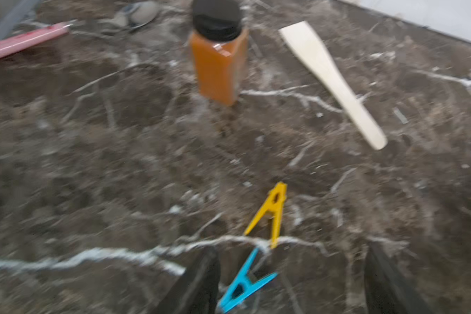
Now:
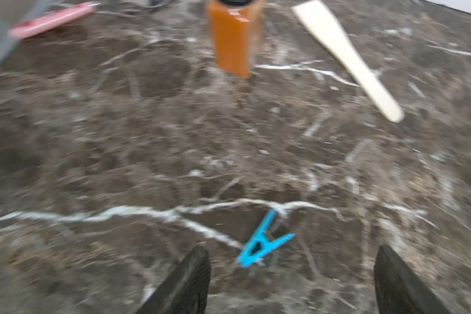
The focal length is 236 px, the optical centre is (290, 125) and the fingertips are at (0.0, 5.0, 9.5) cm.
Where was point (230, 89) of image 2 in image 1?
[213, 117]
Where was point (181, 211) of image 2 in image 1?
[159, 252]
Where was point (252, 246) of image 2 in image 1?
[233, 288]
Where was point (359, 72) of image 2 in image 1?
[344, 98]
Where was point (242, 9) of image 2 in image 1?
[225, 43]
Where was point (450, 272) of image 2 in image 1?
[431, 305]
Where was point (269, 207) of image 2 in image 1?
[252, 244]
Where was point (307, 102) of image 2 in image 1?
[293, 129]
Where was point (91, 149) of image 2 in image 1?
[60, 186]
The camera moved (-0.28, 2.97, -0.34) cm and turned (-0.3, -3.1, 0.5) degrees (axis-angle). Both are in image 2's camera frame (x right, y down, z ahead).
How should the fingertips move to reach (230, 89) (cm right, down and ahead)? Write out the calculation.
Same point in image 1: (213, 117)
Lens distortion: small, but non-square pixels can throw off triangulation
Estimated depth ≈ 27.7 cm
Right of the camera ≈ -7.0 cm
Down from the camera ≈ -3.9 cm
Offset = (right, down, depth) − fingertips = (-7.0, -3.9, 27.7) − (0.0, 5.0, 9.5) = (-7.0, -8.9, 18.2) cm
Would the fingertips close on that exact spot? no
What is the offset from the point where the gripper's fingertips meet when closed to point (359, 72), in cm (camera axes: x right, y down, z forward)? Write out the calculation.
Same point in image 1: (344, 98)
Lens distortion: small, but non-square pixels can throw off triangulation
Estimated depth ≈ 31.5 cm
Right of the camera ≈ 9.2 cm
Down from the camera ≈ -6.6 cm
Offset = (right, down, depth) − fingertips = (9.2, -6.6, 31.5) − (0.0, 5.0, 9.5) = (9.2, -11.6, 22.0) cm
Would the fingertips close on that exact spot? no
